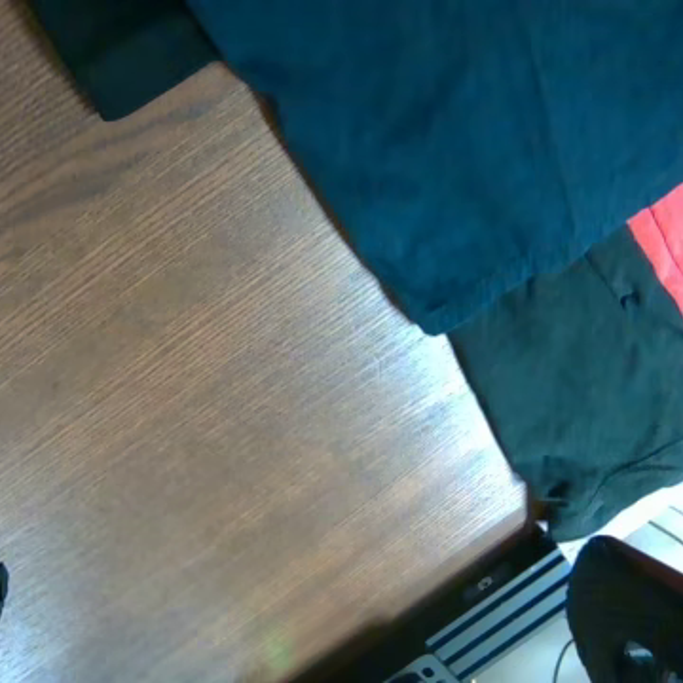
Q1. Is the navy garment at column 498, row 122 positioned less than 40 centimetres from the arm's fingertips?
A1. yes

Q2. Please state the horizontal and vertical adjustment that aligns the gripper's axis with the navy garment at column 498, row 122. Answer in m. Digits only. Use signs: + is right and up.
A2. (+0.090, +0.047)

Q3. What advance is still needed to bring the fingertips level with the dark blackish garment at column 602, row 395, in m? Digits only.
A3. 0.228

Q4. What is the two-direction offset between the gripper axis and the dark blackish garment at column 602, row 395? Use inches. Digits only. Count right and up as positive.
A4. (+6.9, -3.9)

